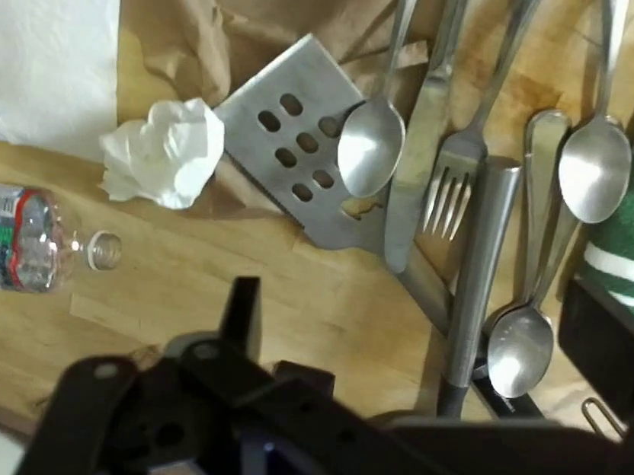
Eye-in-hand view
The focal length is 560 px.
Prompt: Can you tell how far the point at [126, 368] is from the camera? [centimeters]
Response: Maybe 10.7 centimeters.

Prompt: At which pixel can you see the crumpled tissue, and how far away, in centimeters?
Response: [166, 154], 32.1 centimeters

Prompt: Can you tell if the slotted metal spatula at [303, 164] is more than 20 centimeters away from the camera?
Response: Yes

